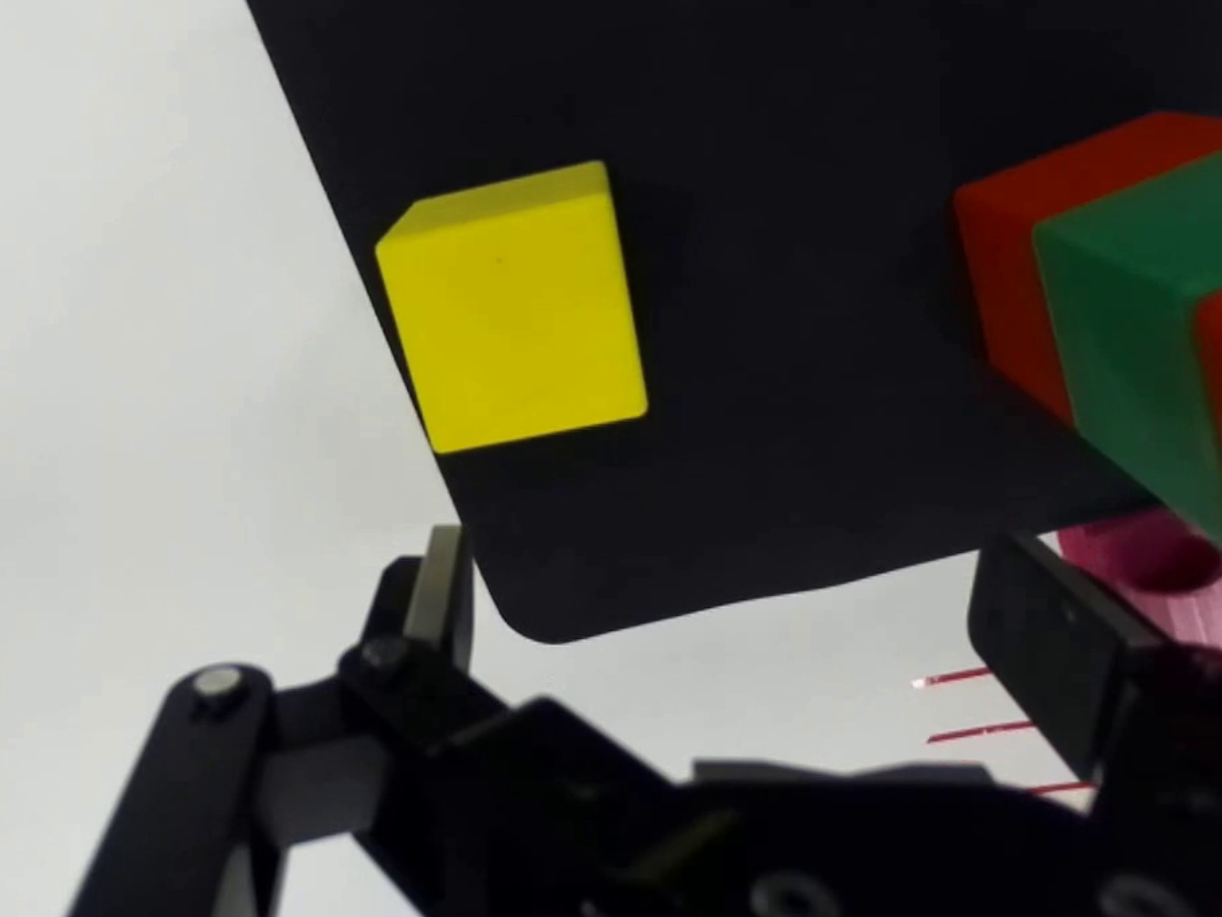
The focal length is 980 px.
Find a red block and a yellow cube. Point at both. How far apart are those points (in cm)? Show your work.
Red block: pixel (1111, 161), depth ~ 21.2 cm
Yellow cube: pixel (502, 265), depth ~ 20.2 cm
Offset in the image plane ~ 13.3 cm
Depth offset = 21.2 - 20.2 = 1.0 cm
Straight-line distance = sqrt(offset in the image plane**2 + depth offset**2) = sqrt(13.3**2 + 1.0**2) = 13.3 cm
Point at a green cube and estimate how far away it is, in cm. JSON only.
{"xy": [1140, 251], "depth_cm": 16.3}
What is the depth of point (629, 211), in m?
0.25
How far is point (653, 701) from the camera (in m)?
0.32
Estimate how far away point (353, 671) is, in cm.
11.6
